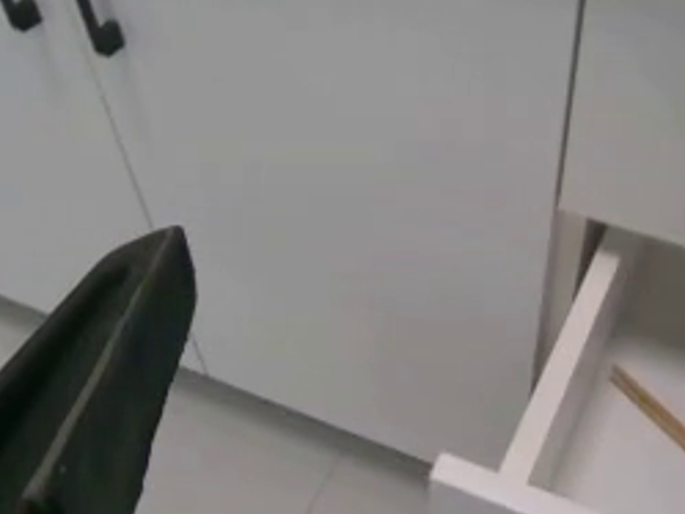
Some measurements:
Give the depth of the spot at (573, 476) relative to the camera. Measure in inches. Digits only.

24.8

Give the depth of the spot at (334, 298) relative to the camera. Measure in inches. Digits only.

30.1

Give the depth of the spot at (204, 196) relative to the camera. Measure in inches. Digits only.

29.2

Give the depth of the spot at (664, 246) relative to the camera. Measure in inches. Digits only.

29.9

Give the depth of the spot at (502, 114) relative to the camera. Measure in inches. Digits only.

21.3

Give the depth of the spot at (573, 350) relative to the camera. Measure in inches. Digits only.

22.8

